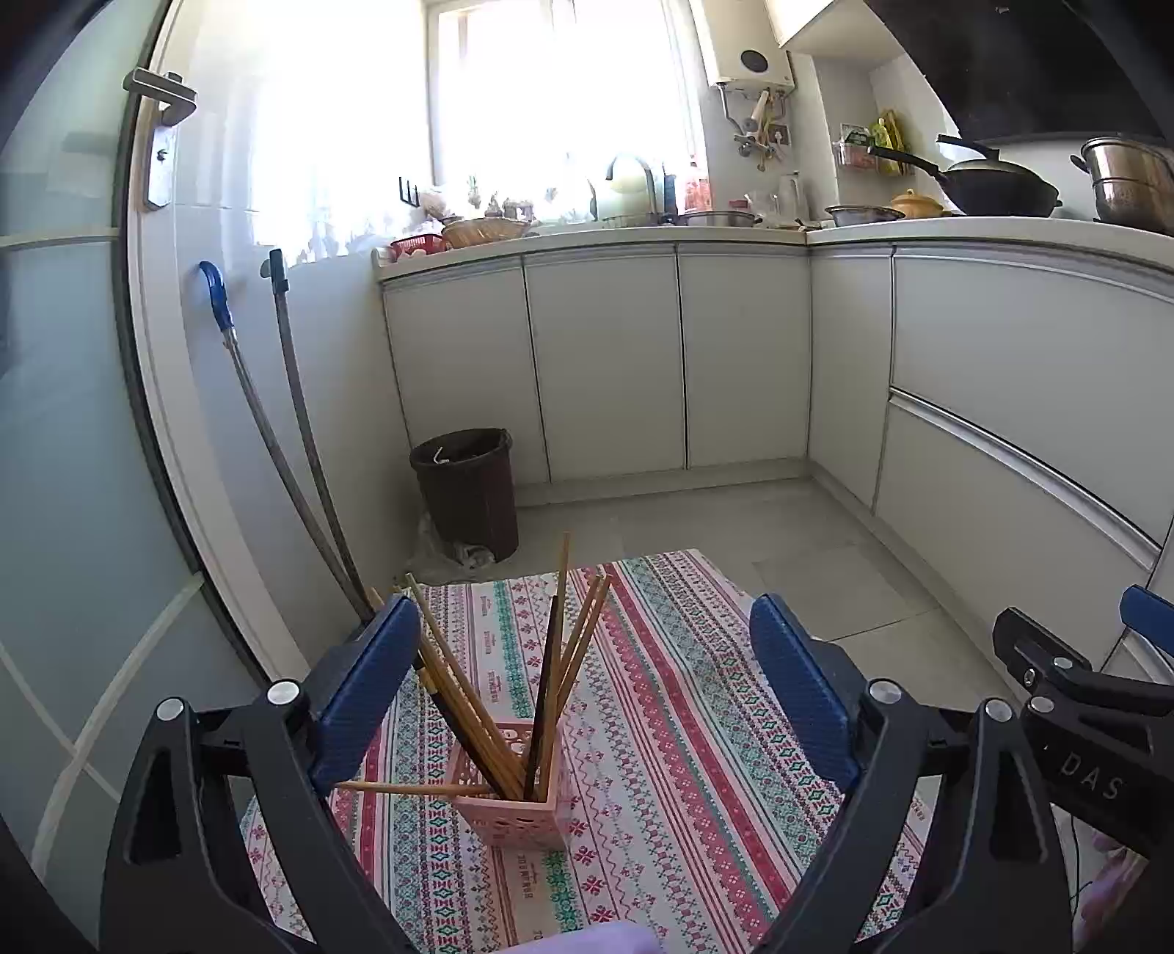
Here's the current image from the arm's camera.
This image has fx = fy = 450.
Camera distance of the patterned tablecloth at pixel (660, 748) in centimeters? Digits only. 35.5
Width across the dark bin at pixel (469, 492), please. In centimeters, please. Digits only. 23.3
